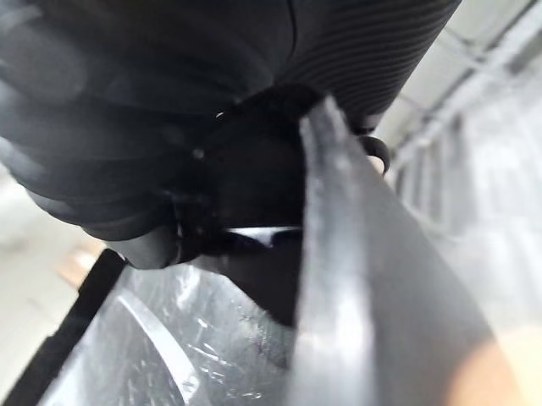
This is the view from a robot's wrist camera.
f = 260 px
what depth is the surface at [39, 134] at
A) 43mm
B) 80mm
C) 149mm
D) 23mm
A) 43mm
Determine whether the surface at [255, 50] or the surface at [355, 101] is closer to the camera.
A) the surface at [255, 50]
B) the surface at [355, 101]
A) the surface at [255, 50]
Depth of the surface at [100, 371] from the viewer?
A) 39mm
B) 129mm
C) 22mm
D) 71mm
B) 129mm
does the surface at [244, 150] exceed 95mm in distance from the camera
A) No
B) Yes
A) No
Please report the distance between the lens and the surface at [292, 315].
A) 57mm
B) 131mm
C) 38mm
D) 87mm
D) 87mm
depth from camera for the surface at [439, 19]
A) 387mm
B) 66mm
C) 215mm
D) 119mm
B) 66mm
